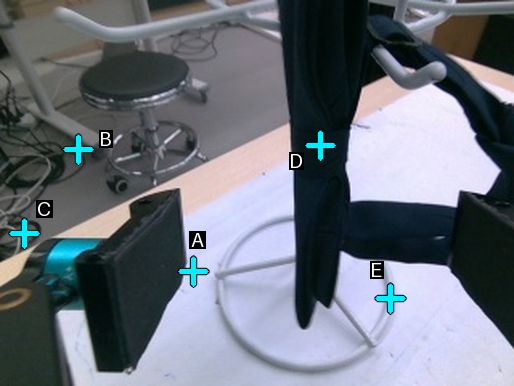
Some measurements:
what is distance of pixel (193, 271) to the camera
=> 285 millimeters
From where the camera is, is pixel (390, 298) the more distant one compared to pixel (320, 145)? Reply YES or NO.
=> YES
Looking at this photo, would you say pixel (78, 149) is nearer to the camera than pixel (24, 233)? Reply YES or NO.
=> NO
